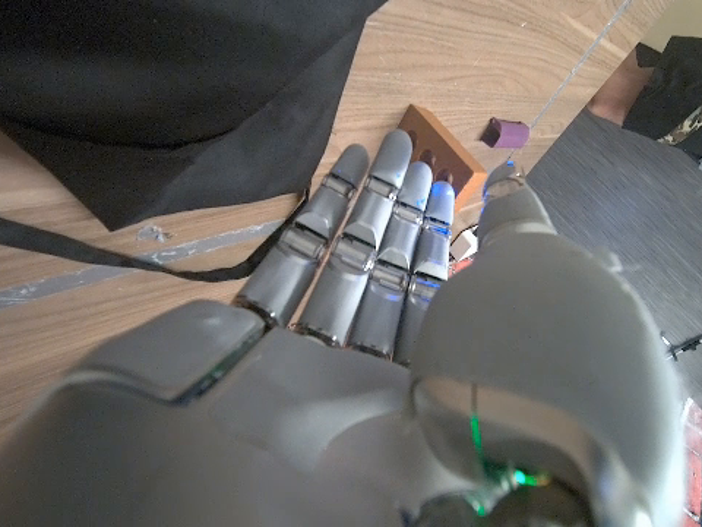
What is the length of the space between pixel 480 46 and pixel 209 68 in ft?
0.910

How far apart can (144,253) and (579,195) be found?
2052 millimetres

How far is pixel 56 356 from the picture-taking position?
1.059 ft

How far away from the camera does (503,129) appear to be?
0.469 m

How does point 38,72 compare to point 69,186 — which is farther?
point 69,186

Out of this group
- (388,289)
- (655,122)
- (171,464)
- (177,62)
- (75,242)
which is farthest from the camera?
(655,122)

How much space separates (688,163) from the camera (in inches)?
53.57

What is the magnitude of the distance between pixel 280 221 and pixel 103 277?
0.149 metres

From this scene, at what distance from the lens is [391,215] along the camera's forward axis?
4.62 inches

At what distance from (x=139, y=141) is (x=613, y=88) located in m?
1.282

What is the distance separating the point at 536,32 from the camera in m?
0.367

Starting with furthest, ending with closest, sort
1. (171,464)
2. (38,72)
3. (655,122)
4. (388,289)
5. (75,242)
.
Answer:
1. (655,122)
2. (75,242)
3. (38,72)
4. (388,289)
5. (171,464)

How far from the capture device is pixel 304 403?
62 millimetres

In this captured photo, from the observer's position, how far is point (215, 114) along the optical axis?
0.687ft

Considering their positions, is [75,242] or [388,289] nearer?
[388,289]

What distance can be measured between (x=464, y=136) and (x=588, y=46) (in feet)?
0.832

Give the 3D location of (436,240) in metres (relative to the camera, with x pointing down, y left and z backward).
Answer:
(-0.008, -0.032, -0.115)

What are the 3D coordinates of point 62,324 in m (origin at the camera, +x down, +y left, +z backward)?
(0.046, 0.230, -0.299)

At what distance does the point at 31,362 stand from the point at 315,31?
1.107 ft

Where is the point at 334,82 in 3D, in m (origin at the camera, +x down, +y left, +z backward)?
(-0.115, 0.009, -0.233)

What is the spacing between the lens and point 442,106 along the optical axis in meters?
0.372

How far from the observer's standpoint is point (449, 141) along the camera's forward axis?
1.074 feet

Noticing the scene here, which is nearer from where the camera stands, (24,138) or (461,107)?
(24,138)
